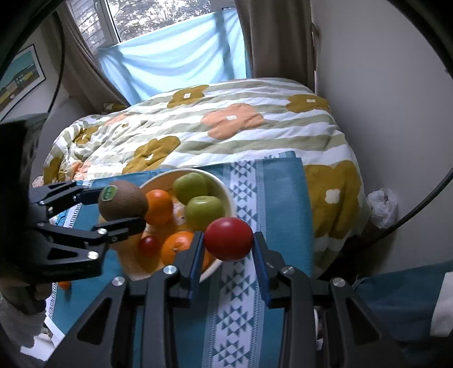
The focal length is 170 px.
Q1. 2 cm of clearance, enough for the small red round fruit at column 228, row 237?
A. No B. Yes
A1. A

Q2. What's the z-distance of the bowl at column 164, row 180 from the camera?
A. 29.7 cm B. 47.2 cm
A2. A

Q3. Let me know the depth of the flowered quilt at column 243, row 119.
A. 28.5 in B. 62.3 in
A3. A

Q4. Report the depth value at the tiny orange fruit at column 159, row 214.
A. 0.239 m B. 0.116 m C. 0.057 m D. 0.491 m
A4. A

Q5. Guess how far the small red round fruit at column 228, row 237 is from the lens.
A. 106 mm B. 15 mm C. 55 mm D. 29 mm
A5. A

